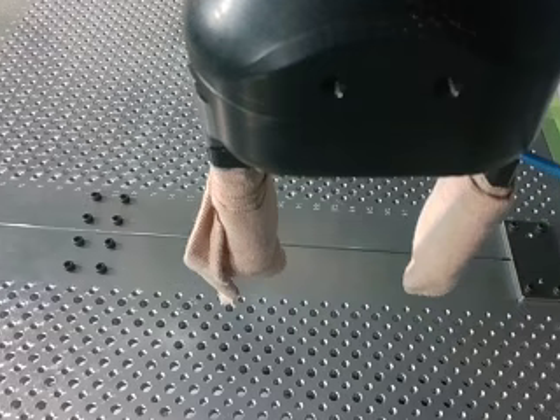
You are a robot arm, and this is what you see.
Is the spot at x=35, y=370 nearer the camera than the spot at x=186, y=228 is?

yep

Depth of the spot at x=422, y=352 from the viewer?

48 cm

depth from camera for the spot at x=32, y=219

57 cm

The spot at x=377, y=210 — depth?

59 cm

